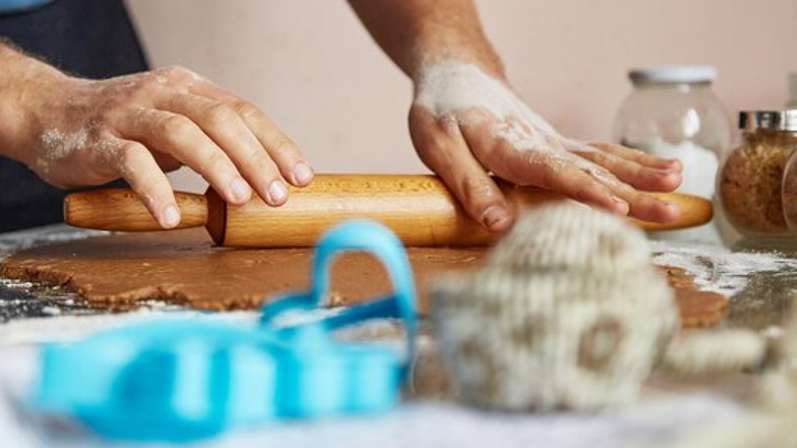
the spice jar seen at (679,126) width estimate (centimeters):
8.4
farther target (the blue plastic cookie cutter seen at (239,359), the spice jar seen at (679,126)):
spice jar
the wooden rolling pin seen at (333,207) longest visible dimension (centimeters):
37.7
the blue plastic cookie cutter seen at (239,359) len (centimeters):
14.7
true length of the rolled dough seen at (248,272) (centimeters):
38.5
